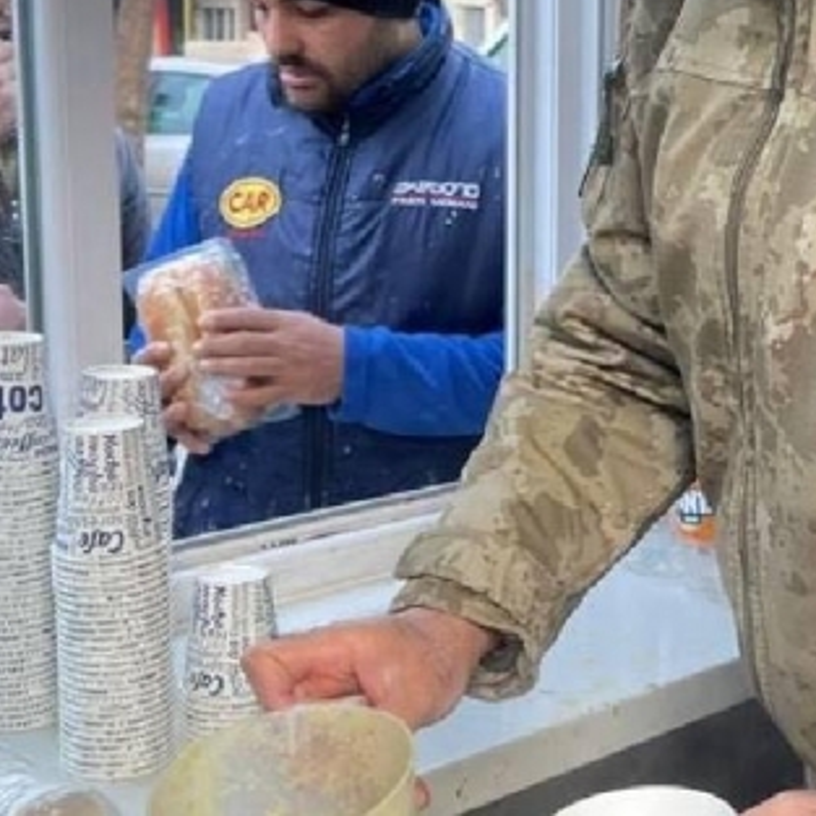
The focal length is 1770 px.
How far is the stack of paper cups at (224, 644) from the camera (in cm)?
114.4
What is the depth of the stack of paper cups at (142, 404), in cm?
120.5
